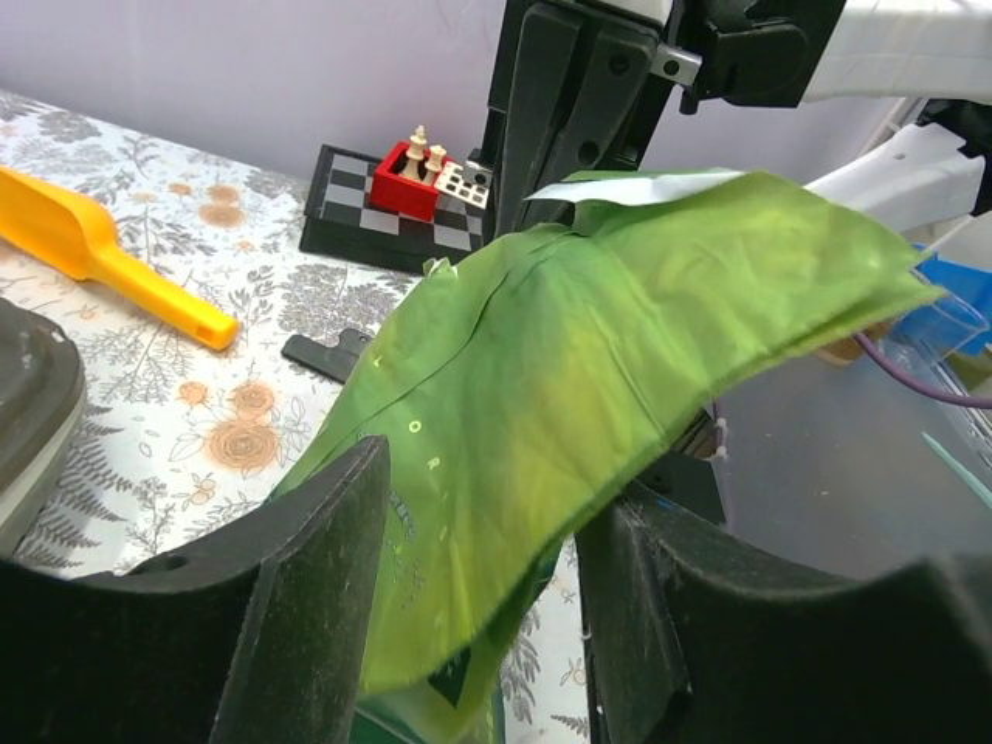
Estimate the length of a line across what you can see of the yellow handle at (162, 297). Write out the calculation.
True span ≈ 11.7 cm
Edge pixels: (92, 254), (232, 340)
Apparent span = √((232 − 92)² + (340 − 254)²) = 164 px
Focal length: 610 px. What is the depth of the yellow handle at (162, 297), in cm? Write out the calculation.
Depth = focal length × true span / apparent span = 610 × 11.7 / 164 = 43.5 cm
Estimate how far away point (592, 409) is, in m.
0.11
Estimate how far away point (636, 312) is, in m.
0.12
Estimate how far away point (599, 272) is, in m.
0.13
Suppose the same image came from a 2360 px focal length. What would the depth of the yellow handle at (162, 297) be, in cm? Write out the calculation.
Depth = focal length × true span / apparent span = 2360 × 11.7 / 164 = 168.4 cm
